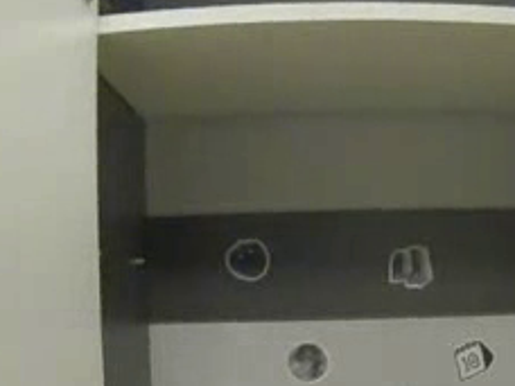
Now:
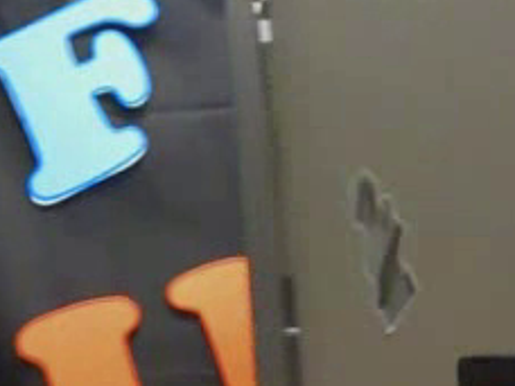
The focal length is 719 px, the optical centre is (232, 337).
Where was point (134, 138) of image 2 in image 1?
hidden
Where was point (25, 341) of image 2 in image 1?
out of view
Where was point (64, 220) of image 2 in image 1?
out of view
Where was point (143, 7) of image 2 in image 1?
out of view
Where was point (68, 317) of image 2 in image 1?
out of view
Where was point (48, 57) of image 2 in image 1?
out of view
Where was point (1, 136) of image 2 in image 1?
out of view
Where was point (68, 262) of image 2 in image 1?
out of view
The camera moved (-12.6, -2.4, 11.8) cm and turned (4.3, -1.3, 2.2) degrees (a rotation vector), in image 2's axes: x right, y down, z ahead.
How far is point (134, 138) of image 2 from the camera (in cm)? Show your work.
Same point in image 1: hidden, so can't triangulate
Depth: about 95.0 cm
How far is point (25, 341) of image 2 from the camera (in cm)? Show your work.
Same point in image 1: out of view, so can't triangulate
Depth: about 94.0 cm
